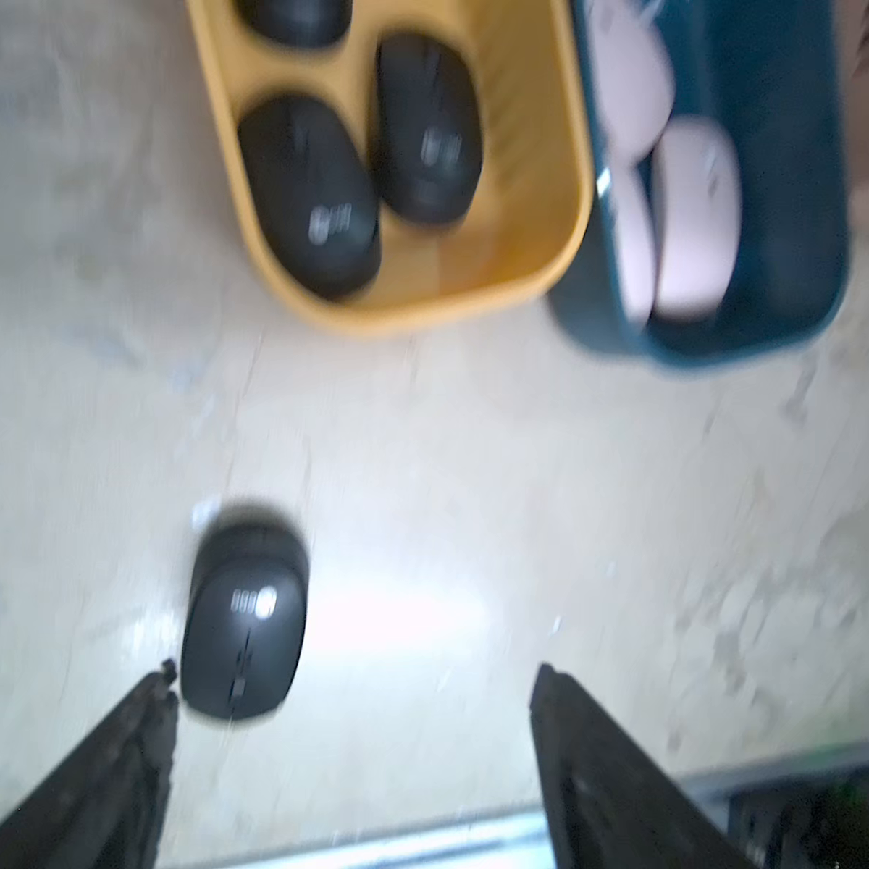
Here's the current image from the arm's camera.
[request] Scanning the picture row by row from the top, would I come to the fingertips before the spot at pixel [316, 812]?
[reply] Yes.
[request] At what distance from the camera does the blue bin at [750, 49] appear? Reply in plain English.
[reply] Roughly 29.1 centimetres.
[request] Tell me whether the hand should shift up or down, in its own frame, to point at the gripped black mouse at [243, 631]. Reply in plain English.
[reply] To aim directly at the gripped black mouse at [243, 631], the end effector must shift, in its own frame, down.
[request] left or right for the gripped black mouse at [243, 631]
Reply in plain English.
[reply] Hmm, left.
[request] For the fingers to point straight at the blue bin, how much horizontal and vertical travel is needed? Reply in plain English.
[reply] 23.1 centimetres to the right and 14.4 centimetres up, then it's aligned.
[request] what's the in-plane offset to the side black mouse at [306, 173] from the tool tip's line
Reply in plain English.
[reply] Needs 2.8 centimetres to the left and 8.3 centimetres up to point at the side black mouse at [306, 173].
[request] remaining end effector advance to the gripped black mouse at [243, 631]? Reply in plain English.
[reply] Close to 10.0 centimetres.
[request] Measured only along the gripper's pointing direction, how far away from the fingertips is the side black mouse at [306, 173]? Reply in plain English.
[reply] About 18.7 centimetres along the axis.
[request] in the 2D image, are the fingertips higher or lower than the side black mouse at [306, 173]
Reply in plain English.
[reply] In the 2D image, the fingertips appear lower than the side black mouse at [306, 173].
